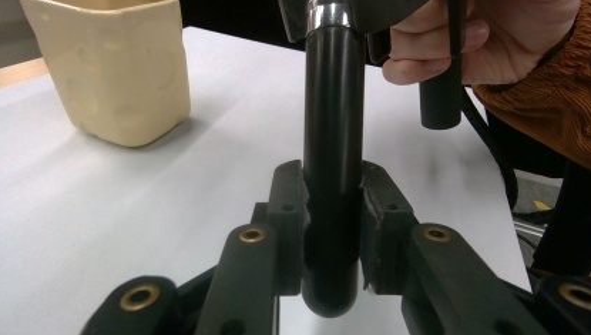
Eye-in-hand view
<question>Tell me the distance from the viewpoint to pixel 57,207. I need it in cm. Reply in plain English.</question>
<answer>Its depth is about 20.5 cm.</answer>
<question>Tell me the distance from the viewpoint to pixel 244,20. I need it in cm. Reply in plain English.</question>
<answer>Its depth is about 80.7 cm.</answer>
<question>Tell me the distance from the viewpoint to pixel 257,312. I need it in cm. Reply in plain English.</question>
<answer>Its depth is about 5.0 cm.</answer>
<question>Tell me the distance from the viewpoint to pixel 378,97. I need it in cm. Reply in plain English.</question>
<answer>Its depth is about 40.1 cm.</answer>
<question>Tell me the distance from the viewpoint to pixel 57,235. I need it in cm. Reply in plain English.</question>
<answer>Its depth is about 18.9 cm.</answer>
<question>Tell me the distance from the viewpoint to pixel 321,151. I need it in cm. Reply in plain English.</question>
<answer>Its depth is about 8.1 cm.</answer>
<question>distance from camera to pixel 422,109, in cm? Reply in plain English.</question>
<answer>About 20.4 cm.</answer>
